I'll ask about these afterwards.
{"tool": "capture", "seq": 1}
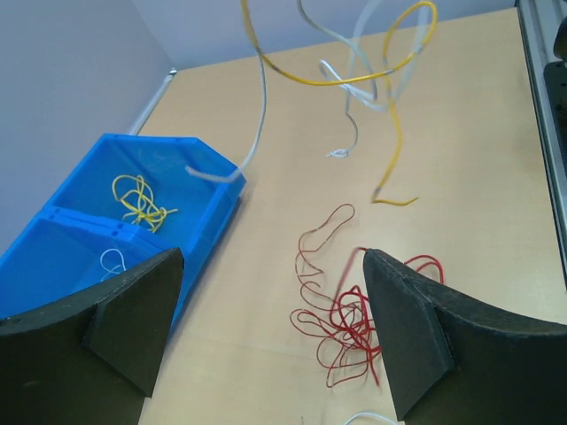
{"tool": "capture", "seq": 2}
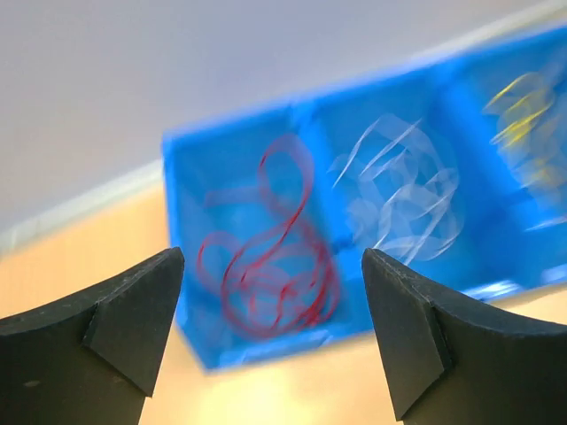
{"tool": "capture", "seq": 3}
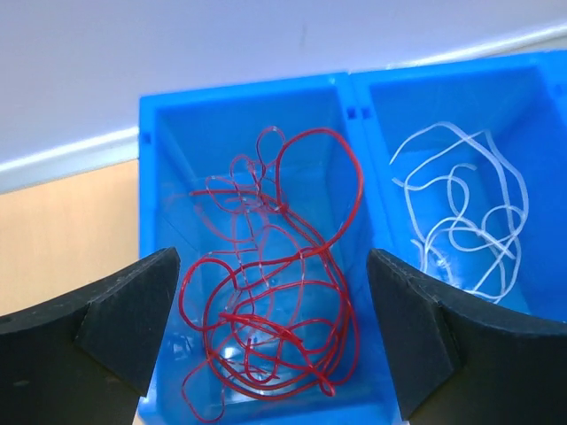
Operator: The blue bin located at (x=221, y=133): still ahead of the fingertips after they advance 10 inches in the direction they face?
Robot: no
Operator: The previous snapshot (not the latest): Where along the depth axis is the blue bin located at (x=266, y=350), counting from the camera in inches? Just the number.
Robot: 13
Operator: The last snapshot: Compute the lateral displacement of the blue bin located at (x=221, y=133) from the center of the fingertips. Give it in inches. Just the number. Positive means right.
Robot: -2
